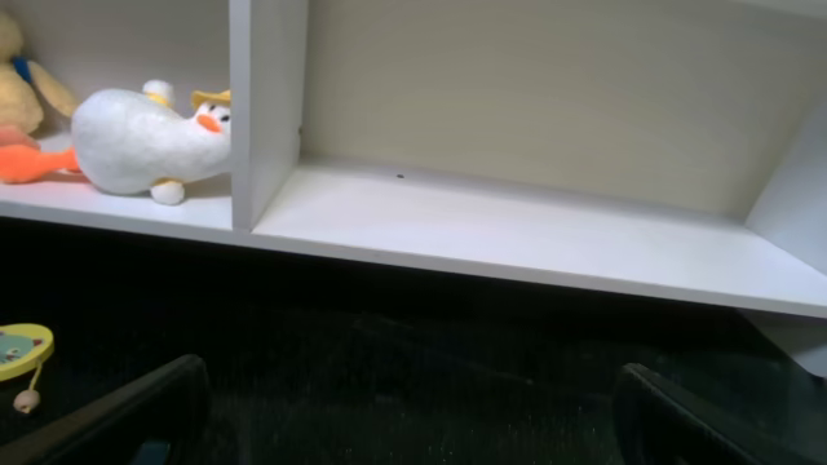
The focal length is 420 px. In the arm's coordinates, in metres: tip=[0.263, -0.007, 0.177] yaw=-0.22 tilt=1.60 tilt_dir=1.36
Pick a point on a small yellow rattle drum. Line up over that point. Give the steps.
Small yellow rattle drum: pixel (27, 340)
Going straight down, the gripper lands: below the image
Offset right in the image ≈ -0.237 m
Offset up in the image ≈ 0.134 m
Image right, in the arm's axes = (cos(yaw), sin(yaw)) = (cos(-0.22), sin(-0.22)) = (0.976, -0.218)
Image up, in the arm's axes = (-sin(yaw), cos(yaw)) = (0.218, 0.976)
Move = offset right × image right + offset up × image up = -0.237 × (0.976, -0.218) + 0.134 × (0.218, 0.976) = (-0.202, 0.182) m
Goal = tip + move = (0.263, -0.007) + (-0.202, 0.182) = (0.061, 0.175) m
Distance to move = √((-0.202)² + 0.182²) = 0.272 m
Lined up before moving (within 0.02 m)? 0.272 ≥ 0.02, so no
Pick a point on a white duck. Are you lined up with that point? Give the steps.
White duck: pixel (150, 150)
Going straight down, the gripper lands: below the image
Offset right in the image ≈ -0.184 m
Offset up in the image ≈ 0.209 m
Image right, in the arm's axes = (cos(yaw), sin(yaw)) = (cos(-0.22), sin(-0.22)) = (0.976, -0.218)
Image up, in the arm's axes = (-sin(yaw), cos(yaw)) = (0.218, 0.976)
Move = offset right × image right + offset up × image up = -0.184 × (0.976, -0.218) + 0.209 × (0.218, 0.976) = (-0.134, 0.244) m
Goal = tip + move = (0.263, -0.007) + (-0.134, 0.244) = (0.129, 0.237) m
Distance to move = √((-0.134)² + 0.244²) = 0.278 m
Lined up (within 0.02 m)? 0.278 ≥ 0.02, so no
